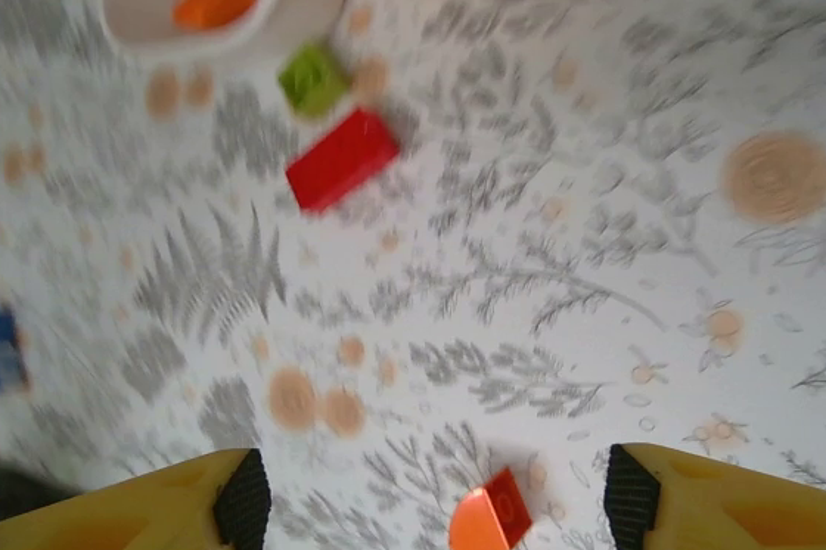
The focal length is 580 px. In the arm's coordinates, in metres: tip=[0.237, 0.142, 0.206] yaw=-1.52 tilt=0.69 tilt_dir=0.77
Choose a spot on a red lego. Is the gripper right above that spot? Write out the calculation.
Red lego: pixel (359, 149)
Spot straight below the gripper: (637, 349)
Gap right in the image ≈ -0.138 m
Gap up in the image ≈ 0.107 m
Image right, in the arm's axes = (cos(yaw), sin(yaw)) = (cos(-1.52), sin(-1.52)) = (0.051, -0.999)
Image up, in the arm's axes = (-sin(yaw), cos(yaw)) = (0.999, 0.051)
Move = gap right × image right + gap up × image up = -0.138 × (0.051, -0.999) + 0.107 × (0.999, 0.051) = (0.100, 0.143) m
Target = tip + move = (0.237, 0.142) + (0.100, 0.143) = (0.337, 0.285) m
Length of the move = √(0.100² + 0.143²) = 0.174 m
Lined up (within 0.02 m)? 0.174 ≥ 0.02, so no
